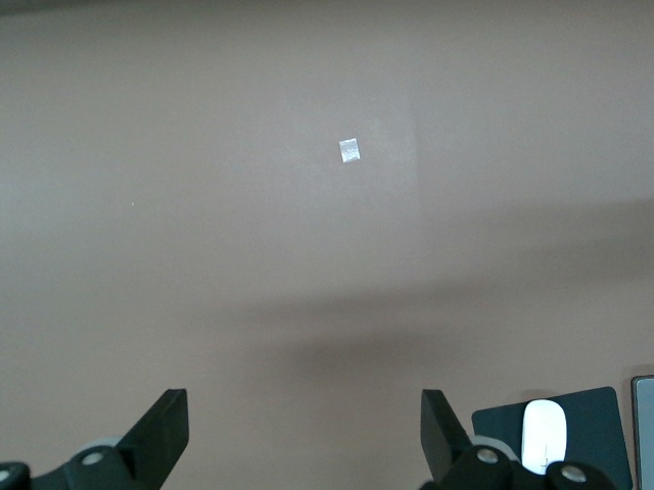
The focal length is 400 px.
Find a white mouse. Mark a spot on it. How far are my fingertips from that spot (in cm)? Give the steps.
Where the fingertips would meet: pixel (305, 399), depth ≈ 16.4 cm
White mouse: pixel (544, 426), depth ≈ 55.1 cm
Forward = object depth - fingertip depth = 55.1 - 16.4 = 38.7 cm
Right of the fingertips ≈ 31.1 cm
Down from the fingertips ≈ 18.6 cm
Total distance = sqrt(forward^2 + right^2 + down^2) = sqrt(38.7^2 + 31.1^2 + 18.6^2) = 53.0 cm
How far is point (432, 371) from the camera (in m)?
0.58
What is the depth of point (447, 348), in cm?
57.5
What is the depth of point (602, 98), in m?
0.53
